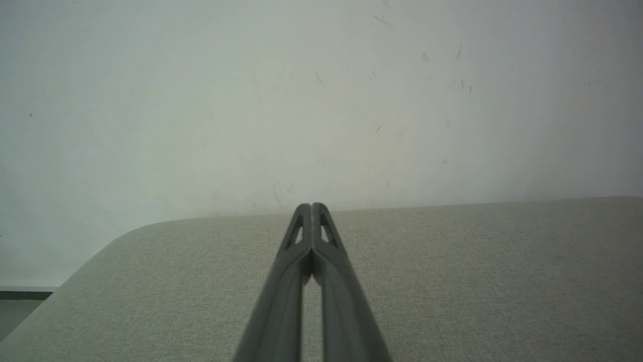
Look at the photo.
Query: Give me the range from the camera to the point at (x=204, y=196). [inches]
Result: About 23.6 inches.
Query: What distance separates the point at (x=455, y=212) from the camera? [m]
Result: The depth is 0.425 meters.
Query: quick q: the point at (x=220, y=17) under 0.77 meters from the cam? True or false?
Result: True.
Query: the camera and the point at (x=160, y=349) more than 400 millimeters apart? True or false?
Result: False.
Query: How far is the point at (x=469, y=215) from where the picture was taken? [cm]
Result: The point at (x=469, y=215) sits about 40.8 centimeters away.
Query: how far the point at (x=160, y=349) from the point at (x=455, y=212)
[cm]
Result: 44.8 centimeters or so.
